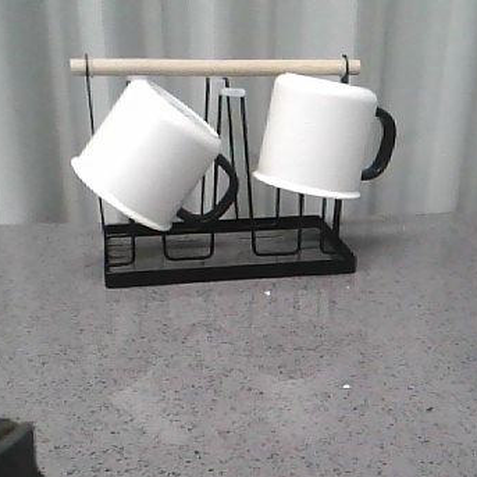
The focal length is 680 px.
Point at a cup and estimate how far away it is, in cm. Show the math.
Pixel: (152, 149)
Edge pixels: (103, 122), (224, 211)
Size in pixels = √((224 − 103)² + (211 − 122)²) = 150 px
Physical size ≈ 12.3 cm
Distance from the camera = focal length × physical size ÷ size in pixels = 680 × 12.3 ÷ 150 = 55.8 cm
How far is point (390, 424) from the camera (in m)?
0.418
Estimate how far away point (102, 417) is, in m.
0.414
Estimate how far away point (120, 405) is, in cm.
42.5
